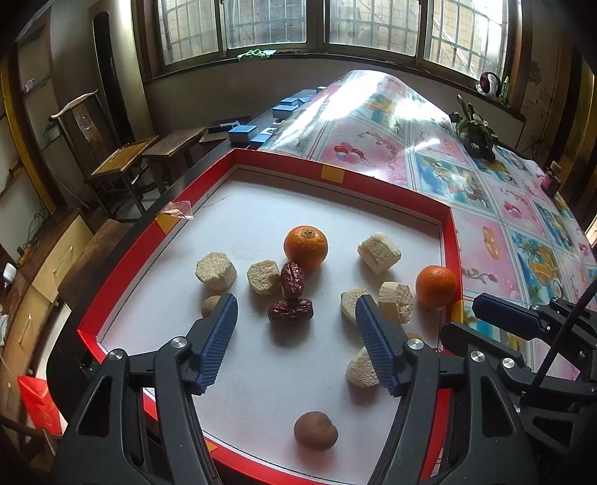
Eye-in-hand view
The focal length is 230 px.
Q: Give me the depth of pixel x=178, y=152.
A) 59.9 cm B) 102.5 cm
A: B)
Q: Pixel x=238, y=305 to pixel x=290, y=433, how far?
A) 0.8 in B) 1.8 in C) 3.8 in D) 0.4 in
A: C)
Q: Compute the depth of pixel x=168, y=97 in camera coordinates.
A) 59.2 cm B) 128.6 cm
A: B)
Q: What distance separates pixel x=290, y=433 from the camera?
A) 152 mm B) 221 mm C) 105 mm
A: C)
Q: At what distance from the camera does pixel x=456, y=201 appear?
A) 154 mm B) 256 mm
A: B)
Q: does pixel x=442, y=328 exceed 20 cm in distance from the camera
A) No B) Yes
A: A)
